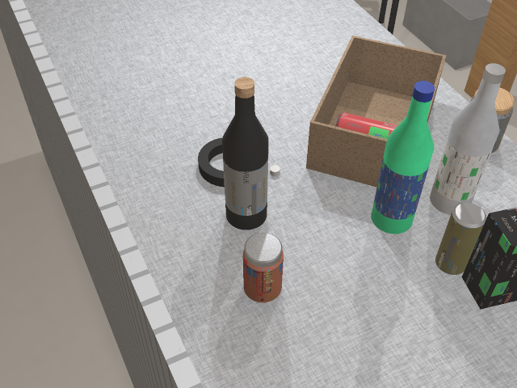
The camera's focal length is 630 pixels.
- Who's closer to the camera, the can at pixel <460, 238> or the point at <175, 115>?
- the can at pixel <460, 238>
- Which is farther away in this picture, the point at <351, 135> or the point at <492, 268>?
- the point at <351, 135>
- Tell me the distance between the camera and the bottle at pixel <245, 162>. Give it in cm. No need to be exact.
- 101 centimeters
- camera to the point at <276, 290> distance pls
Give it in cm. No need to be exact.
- 101 centimeters
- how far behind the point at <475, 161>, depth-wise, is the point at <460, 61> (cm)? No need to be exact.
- 183 centimeters
